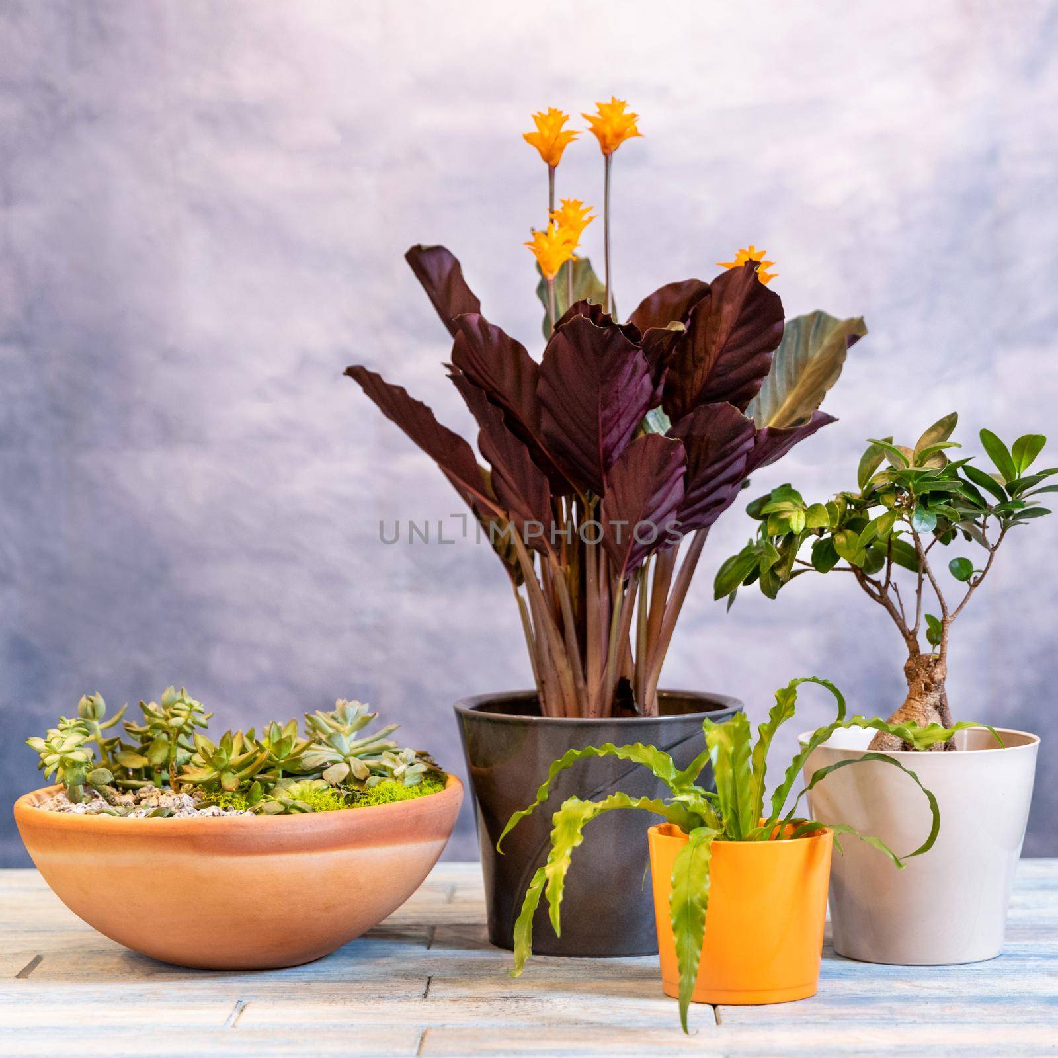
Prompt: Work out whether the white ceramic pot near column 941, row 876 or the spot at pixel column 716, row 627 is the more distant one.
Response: Farther: the spot at pixel column 716, row 627

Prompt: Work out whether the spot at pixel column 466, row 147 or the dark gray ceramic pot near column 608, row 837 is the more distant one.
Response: Farther: the spot at pixel column 466, row 147

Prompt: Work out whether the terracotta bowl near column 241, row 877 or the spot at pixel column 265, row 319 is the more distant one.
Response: Farther: the spot at pixel column 265, row 319

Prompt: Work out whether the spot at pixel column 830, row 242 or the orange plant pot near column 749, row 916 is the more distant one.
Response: Farther: the spot at pixel column 830, row 242

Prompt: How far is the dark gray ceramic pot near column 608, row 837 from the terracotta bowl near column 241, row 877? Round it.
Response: That's roughly 0.24 m.

